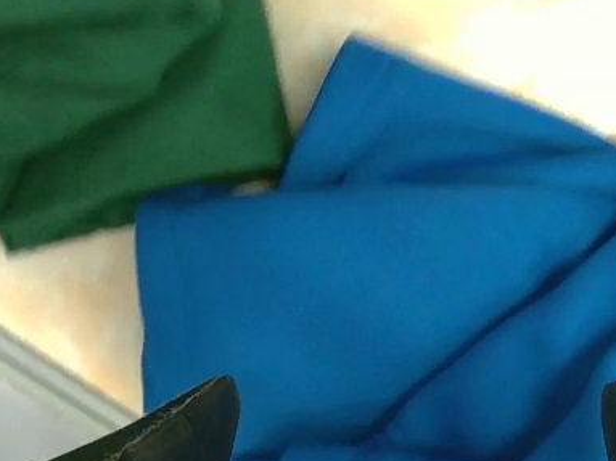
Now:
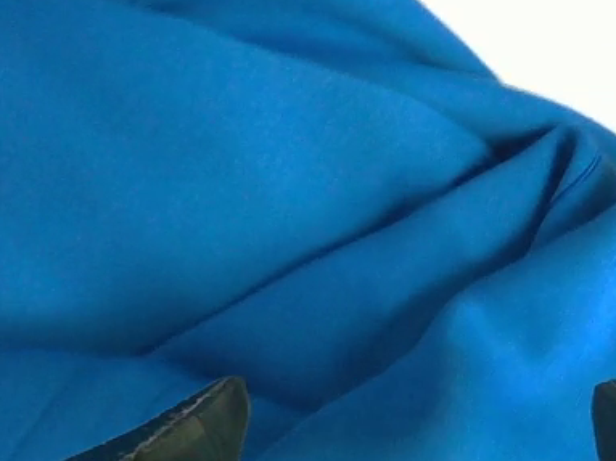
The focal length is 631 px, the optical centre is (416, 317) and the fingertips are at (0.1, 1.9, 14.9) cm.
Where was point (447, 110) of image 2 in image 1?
[578, 185]
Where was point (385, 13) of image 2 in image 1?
[511, 127]
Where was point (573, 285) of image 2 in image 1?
out of view
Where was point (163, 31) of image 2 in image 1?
[339, 198]
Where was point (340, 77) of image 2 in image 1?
[477, 190]
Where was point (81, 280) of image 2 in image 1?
[336, 378]
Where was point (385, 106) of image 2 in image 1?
[521, 200]
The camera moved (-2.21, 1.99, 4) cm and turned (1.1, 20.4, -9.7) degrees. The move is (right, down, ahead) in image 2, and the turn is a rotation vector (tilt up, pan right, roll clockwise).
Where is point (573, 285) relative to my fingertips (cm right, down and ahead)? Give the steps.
Same point in image 1: out of view, so can't triangulate
Depth by eye ≈ 18.5 cm
Right of the camera = (x - centre x) * depth / focal length = (573 - 416) * 18.5 / 631 = 4.6 cm
Down from the camera = (y - centre y) * depth / focal length = (285 - 317) * 18.5 / 631 = -0.9 cm
From the fingertips = (right, down, depth) - fingertips = (4.6, -0.9, 18.5) - (0.1, 1.9, 14.9) = (4.5, -2.8, 3.6) cm
Is that point where the fingertips would close? no
